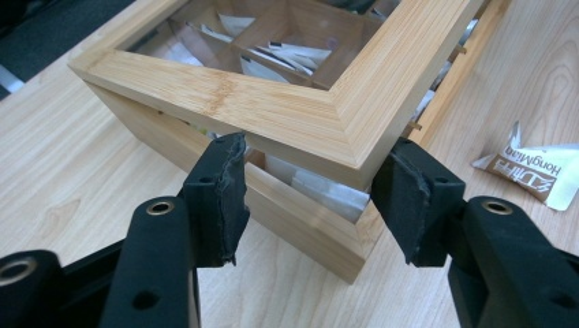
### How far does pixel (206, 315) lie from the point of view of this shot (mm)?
About 195 millimeters

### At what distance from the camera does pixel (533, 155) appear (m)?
About 0.200 meters

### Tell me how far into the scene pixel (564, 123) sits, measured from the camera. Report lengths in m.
About 0.239 meters

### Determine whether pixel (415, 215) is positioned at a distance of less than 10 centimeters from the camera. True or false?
True

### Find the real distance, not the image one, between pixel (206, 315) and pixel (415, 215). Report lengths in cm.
About 17.1 centimeters

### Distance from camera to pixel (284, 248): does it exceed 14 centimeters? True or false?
True

